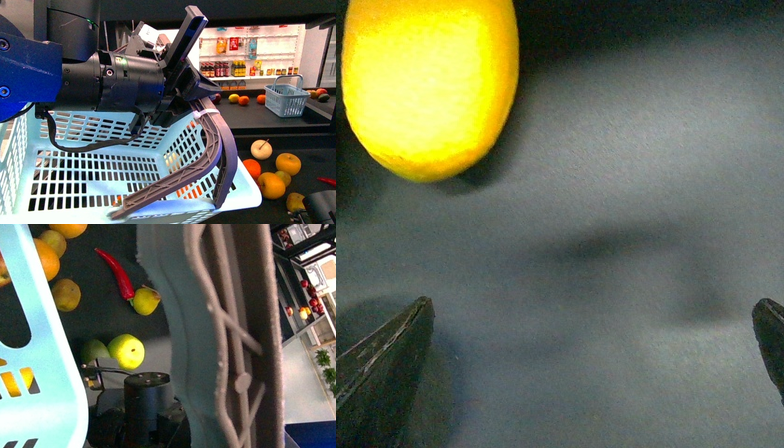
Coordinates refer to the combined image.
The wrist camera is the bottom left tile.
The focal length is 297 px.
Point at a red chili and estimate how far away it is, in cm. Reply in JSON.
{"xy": [120, 279], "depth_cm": 73.7}
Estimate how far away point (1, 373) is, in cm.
23.5
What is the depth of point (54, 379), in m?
0.227
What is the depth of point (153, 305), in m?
0.764
